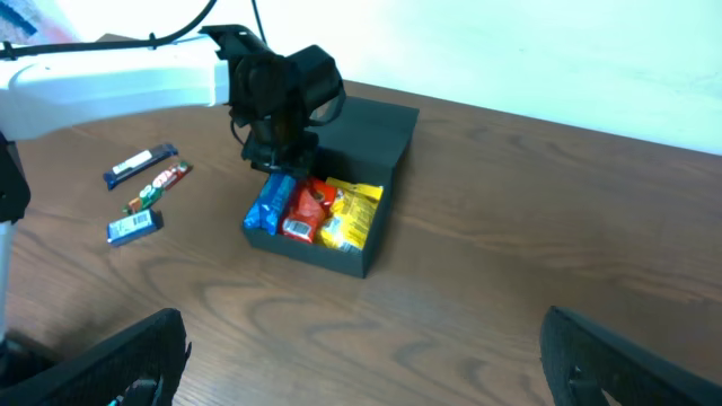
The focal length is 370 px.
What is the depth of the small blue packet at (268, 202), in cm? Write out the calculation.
Real span ≈ 4.3 cm
Edges: (258, 198), (284, 208)
Span in pixels = √((284 − 258)² + (208 − 198)²) = 28 px
Depth = focal length × real span / span in pixels = 370 × 4.3 / 28 = 56.8 cm
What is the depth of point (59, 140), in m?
0.786
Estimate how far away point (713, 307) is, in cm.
55.0
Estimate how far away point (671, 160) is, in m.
0.716
